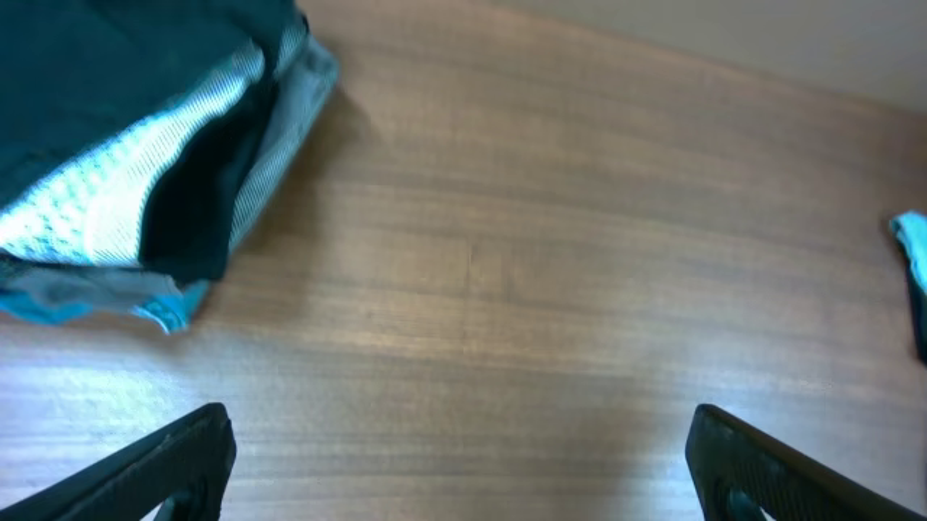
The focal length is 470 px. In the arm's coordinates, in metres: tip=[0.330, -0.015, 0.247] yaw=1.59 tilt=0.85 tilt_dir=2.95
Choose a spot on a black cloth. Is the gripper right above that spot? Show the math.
Black cloth: at (102, 57)
Going straight down, the gripper lands at: (377, 439)
Error right in the picture ≈ -0.174 m
Error up in the picture ≈ 0.196 m
Picture right, in the arm's axes = (cos(yaw), sin(yaw)) = (cos(1.59), sin(1.59)) = (-0.019, 1.000)
Picture up, in the arm's axes = (-sin(yaw), cos(yaw)) = (-1.000, -0.019)
Move = error right × picture right + error up × picture up = -0.174 × (-0.019, 1.000) + 0.196 × (-1.000, -0.019) = (-0.193, -0.178) m
Target = tip + move = (0.330, -0.015) + (-0.193, -0.178) = (0.137, -0.193) m
Distance to move = √((-0.193)² + (-0.178)²) = 0.263 m
Lined up (within 0.02 m)? 0.263 ≥ 0.02, so no
